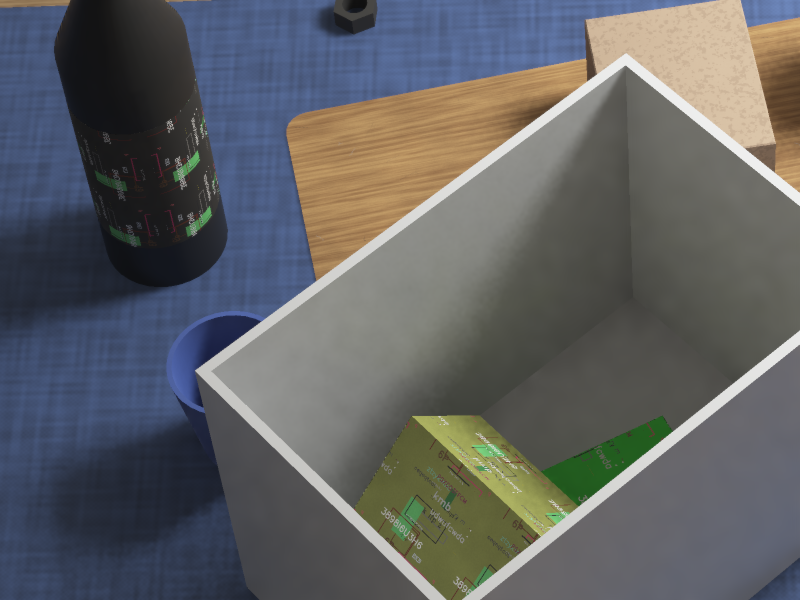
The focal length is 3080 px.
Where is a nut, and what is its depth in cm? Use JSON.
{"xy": [355, 19], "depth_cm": 197.0}
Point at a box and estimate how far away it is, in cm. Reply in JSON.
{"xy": [459, 501], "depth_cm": 165.9}
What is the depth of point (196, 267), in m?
1.871
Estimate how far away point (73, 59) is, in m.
1.725
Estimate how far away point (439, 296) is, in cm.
168.1
